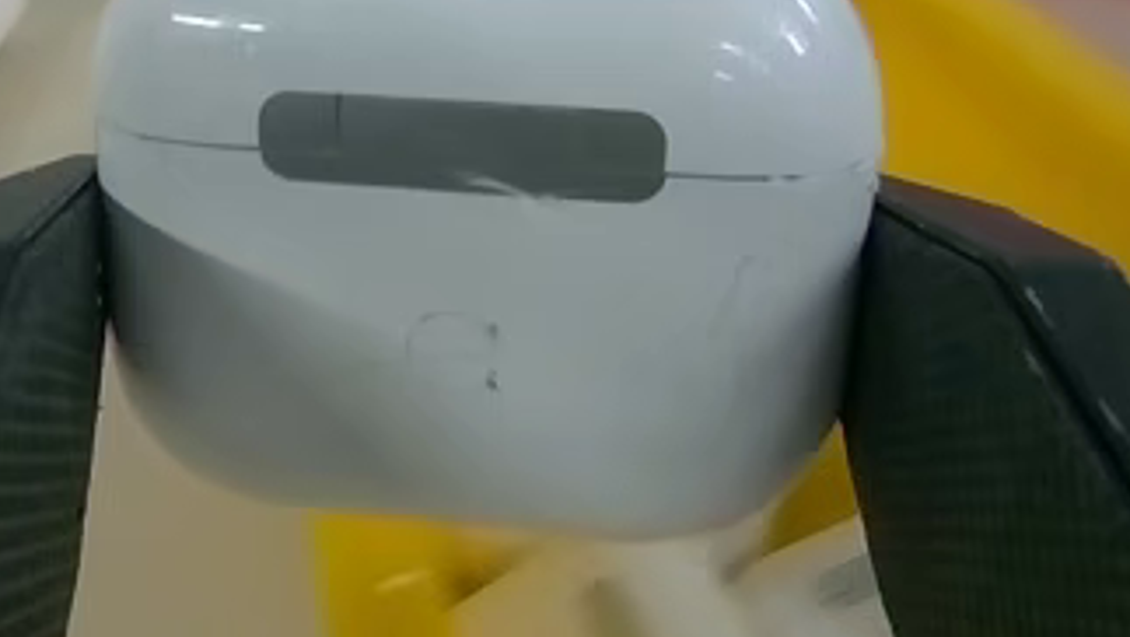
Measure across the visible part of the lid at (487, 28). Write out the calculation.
True span ≈ 4.8 cm
Opposite edges: (109, 7), (870, 51)
Span in the image = √((870 − 109)² + (51 − 7)²) = 762 px
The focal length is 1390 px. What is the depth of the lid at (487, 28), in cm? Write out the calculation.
Depth = focal length × true span / span in the image = 1390 × 4.8 / 762 = 8.8 cm
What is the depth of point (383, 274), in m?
0.090
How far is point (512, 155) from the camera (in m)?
0.086
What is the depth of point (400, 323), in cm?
9.0
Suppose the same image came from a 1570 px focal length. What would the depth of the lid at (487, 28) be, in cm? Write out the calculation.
Depth = focal length × true span / span in the image = 1570 × 4.8 / 762 = 9.9 cm
